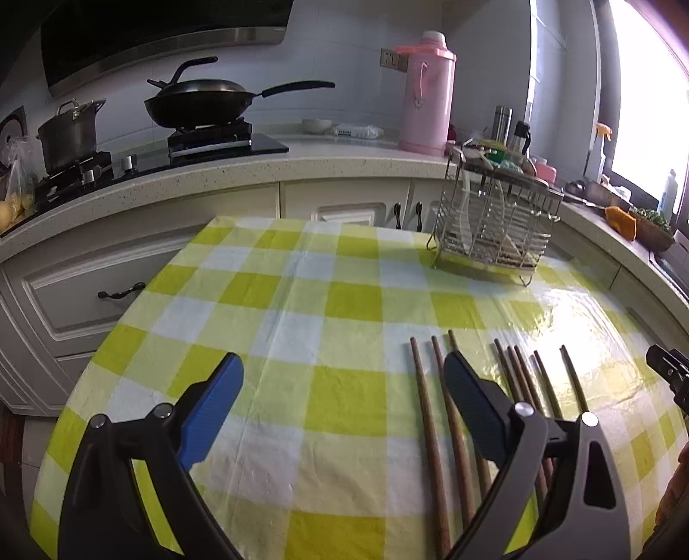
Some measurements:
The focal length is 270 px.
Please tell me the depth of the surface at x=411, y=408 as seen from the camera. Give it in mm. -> Close to 178 millimetres.
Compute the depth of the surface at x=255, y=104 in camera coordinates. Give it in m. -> About 0.776 metres.
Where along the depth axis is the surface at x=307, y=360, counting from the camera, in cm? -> Looks like 20.9 centimetres.
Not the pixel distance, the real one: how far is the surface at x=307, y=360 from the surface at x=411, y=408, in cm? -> About 9.1 centimetres, straight-line.
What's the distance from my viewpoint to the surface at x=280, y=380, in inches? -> 7.5 inches or so.
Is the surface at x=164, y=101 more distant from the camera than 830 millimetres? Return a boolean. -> false
